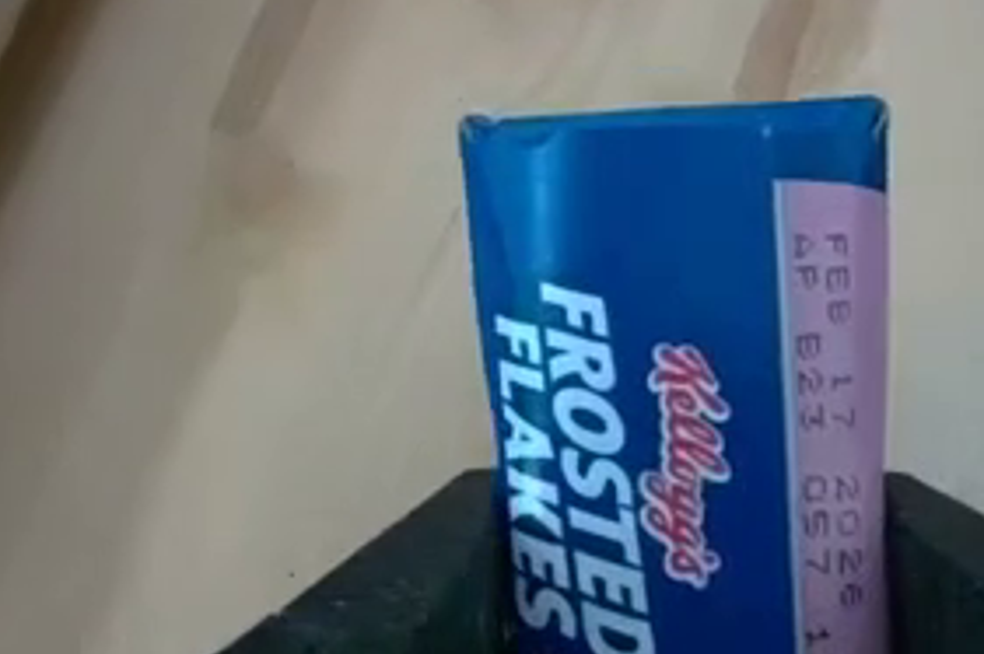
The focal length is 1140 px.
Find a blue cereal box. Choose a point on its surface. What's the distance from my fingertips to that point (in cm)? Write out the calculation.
Where the fingertips would meet: pixel (689, 520), depth ≈ 11.0 cm
Blue cereal box: pixel (681, 225), depth ≈ 9.1 cm
Forward = object depth - fingertip depth = 9.1 - 11.0 = -1.9 cm
Right of the fingertips ≈ -0.2 cm
Down from the fingertips ≈ -2.7 cm
Total distance = √(forward² + right² + down²) = √((-1.9)² + (-0.2)² + (-2.7)²) = 3.3 cm
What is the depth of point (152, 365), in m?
0.248
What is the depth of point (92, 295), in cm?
25.2
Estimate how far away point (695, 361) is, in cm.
9.1
